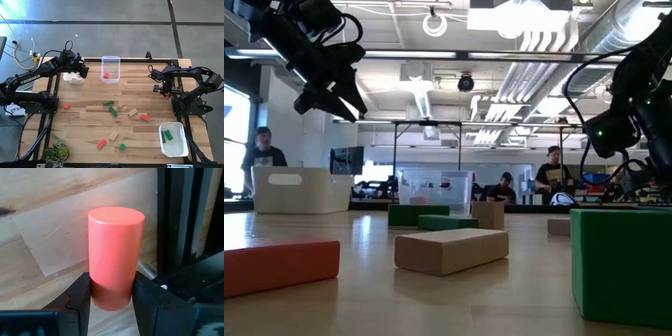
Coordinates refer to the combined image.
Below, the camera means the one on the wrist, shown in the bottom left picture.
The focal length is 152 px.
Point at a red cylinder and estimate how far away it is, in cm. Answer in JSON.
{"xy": [114, 252], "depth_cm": 7.7}
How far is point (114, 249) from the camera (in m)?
0.076
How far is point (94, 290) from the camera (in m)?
0.096
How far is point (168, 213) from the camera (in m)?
0.098
